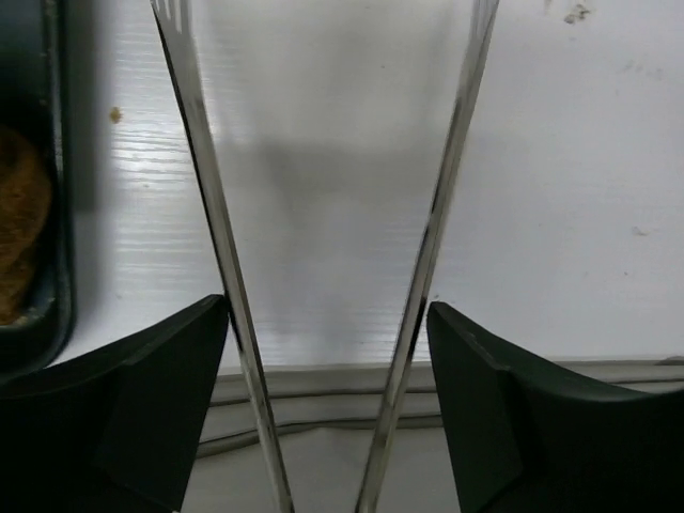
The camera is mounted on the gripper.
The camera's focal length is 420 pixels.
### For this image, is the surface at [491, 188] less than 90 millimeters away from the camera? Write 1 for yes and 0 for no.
0

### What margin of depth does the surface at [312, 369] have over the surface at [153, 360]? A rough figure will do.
Approximately 126 millimeters.

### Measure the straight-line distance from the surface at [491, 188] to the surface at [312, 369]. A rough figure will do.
Approximately 129 millimeters.

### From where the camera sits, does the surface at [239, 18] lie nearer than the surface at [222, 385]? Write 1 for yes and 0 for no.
1

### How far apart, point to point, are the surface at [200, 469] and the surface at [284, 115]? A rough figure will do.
Approximately 169 millimeters.

